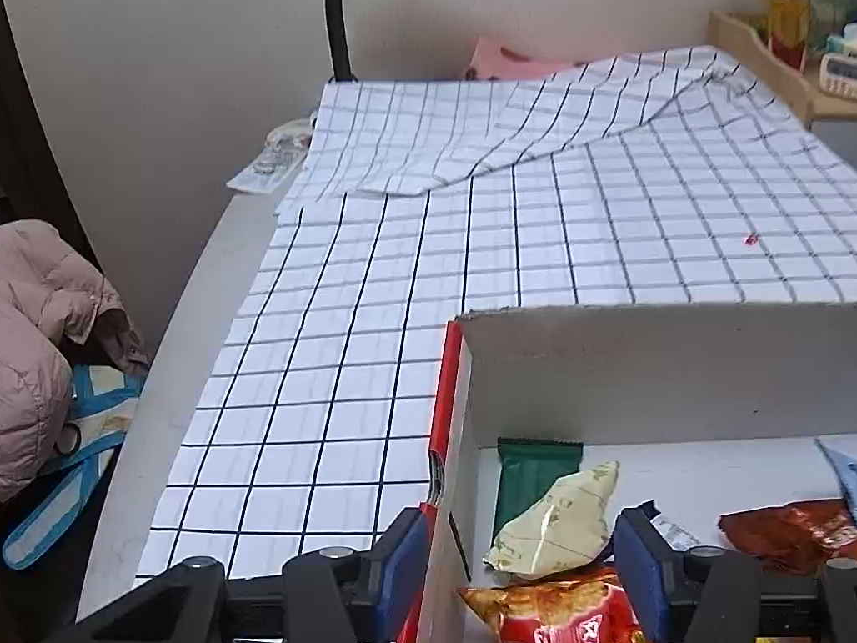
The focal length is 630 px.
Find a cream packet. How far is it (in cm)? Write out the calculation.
Position in the image: (552, 527)
Opposite edges: (540, 498), (593, 560)
Apparent size = √((593 − 540)² + (560 − 498)²) = 82 px
Real size ≈ 4.1 cm
Distance from the camera = focal length × real size / apparent size = 630 × 4.1 / 82 = 31.5 cm
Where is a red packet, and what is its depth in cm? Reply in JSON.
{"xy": [570, 638], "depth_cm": 24.8}
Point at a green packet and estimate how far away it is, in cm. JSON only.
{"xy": [528, 475], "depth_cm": 38.4}
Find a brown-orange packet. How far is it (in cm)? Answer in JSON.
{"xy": [794, 534], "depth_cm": 29.3}
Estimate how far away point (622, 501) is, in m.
0.373
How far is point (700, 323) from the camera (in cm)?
33.9
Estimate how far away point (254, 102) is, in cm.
95.2
